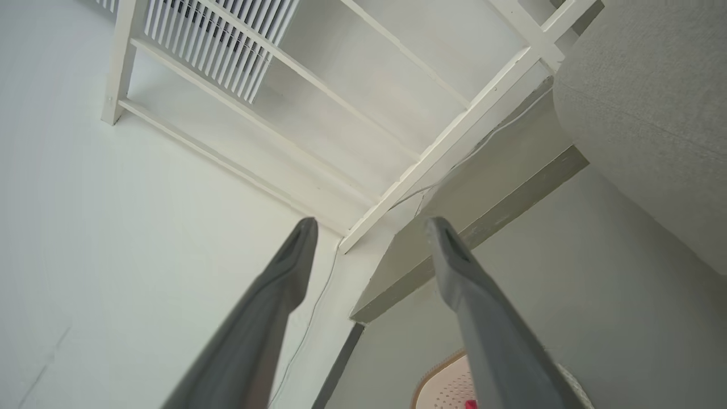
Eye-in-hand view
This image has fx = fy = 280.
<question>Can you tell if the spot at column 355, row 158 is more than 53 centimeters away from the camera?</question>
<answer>yes</answer>
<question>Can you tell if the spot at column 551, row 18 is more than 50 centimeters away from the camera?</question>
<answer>yes</answer>
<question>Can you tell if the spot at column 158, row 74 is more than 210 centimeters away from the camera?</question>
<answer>no</answer>
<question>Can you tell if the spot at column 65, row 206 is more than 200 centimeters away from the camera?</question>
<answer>no</answer>
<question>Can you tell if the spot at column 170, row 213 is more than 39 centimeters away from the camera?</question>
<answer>yes</answer>
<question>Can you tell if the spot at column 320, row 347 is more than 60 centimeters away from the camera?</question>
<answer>yes</answer>
